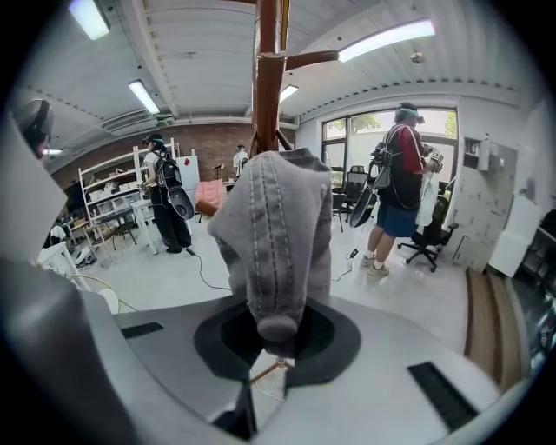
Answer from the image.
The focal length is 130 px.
The 3D distance between the point at (x=198, y=193) and the point at (x=221, y=197) comes to 54 centimeters.
From the look of it, the point at (x=221, y=169) is 362 centimeters from the camera.
The estimated distance from the point at (x=164, y=243) to the point at (x=195, y=117) is 341 centimeters.
